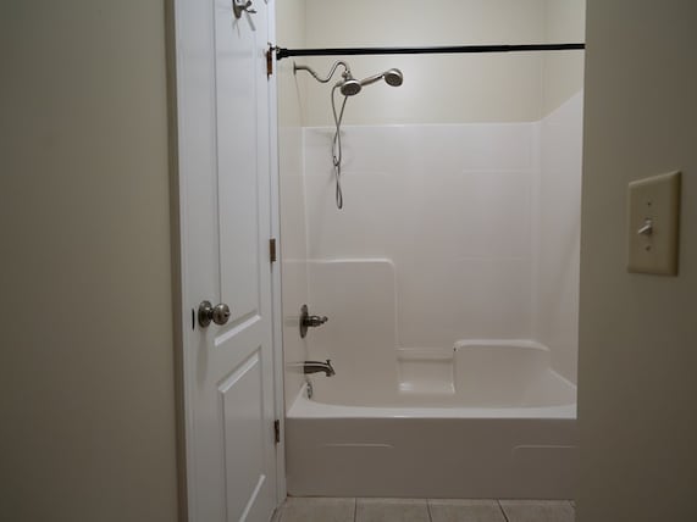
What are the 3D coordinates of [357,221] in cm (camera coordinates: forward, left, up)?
(217, -5, 23)

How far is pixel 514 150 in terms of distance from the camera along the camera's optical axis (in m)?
2.06

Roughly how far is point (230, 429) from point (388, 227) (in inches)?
56.3

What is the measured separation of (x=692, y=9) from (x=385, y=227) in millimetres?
1821

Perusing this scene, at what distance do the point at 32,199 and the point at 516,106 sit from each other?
2.37 m

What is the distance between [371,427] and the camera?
153 cm

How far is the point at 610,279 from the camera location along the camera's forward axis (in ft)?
1.64

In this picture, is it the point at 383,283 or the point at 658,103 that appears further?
the point at 383,283

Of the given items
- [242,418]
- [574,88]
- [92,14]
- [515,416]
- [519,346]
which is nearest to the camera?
[92,14]

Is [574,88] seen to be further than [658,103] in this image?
Yes

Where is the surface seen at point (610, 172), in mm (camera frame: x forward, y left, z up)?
(498, -365, 123)

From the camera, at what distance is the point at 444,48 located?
163cm

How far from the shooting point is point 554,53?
198 cm

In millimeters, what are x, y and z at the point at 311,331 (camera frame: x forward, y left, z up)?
(2131, 206, -402)

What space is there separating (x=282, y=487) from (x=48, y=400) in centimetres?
129

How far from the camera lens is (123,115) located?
0.62 m

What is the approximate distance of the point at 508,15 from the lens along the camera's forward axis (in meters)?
2.17

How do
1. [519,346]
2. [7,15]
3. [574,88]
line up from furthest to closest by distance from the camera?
[519,346], [574,88], [7,15]

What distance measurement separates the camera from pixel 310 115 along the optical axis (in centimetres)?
225

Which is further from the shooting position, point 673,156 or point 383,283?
point 383,283

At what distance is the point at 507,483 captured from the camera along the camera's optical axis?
1479mm

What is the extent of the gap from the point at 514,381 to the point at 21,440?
2.12m

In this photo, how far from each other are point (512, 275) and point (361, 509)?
1427 millimetres
